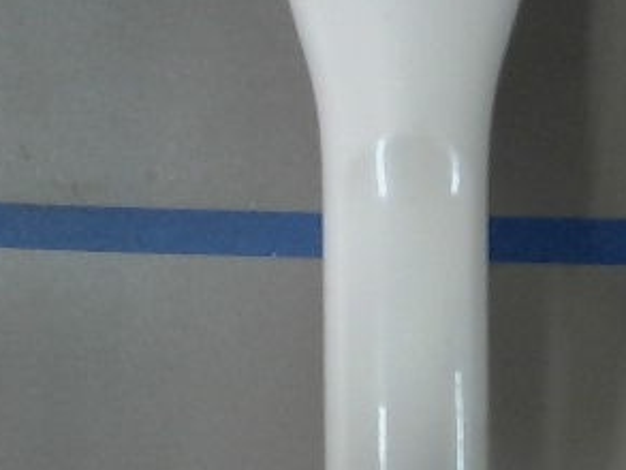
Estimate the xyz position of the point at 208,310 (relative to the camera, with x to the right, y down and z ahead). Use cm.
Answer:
(-2.2, 1.6, 20.7)

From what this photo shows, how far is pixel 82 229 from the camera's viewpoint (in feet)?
0.663

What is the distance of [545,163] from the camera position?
0.631 ft

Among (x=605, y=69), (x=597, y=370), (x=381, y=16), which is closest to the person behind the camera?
(x=381, y=16)

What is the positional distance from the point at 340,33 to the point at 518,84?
60 millimetres

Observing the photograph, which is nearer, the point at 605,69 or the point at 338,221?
the point at 338,221

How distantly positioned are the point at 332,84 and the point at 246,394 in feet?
0.305

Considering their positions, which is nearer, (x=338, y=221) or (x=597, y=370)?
(x=338, y=221)

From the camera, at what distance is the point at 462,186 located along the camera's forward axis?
13.7 cm

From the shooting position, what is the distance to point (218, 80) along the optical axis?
0.624 feet

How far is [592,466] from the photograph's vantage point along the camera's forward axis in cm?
21.5

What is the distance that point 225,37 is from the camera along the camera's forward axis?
0.187 metres

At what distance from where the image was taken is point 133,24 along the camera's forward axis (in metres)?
0.188

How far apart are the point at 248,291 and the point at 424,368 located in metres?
0.074

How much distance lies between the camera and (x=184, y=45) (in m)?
0.188

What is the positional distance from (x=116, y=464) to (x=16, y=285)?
47 mm

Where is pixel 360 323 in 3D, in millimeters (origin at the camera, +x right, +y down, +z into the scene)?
(7, 12, 138)

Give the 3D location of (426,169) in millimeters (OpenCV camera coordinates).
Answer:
(16, -9, 136)

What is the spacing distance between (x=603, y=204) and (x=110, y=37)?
0.100 m

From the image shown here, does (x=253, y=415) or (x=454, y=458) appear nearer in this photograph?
(x=454, y=458)

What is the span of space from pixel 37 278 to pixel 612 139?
0.391ft

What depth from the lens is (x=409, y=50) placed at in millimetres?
135

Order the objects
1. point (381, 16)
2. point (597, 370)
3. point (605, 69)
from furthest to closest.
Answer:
point (597, 370)
point (605, 69)
point (381, 16)
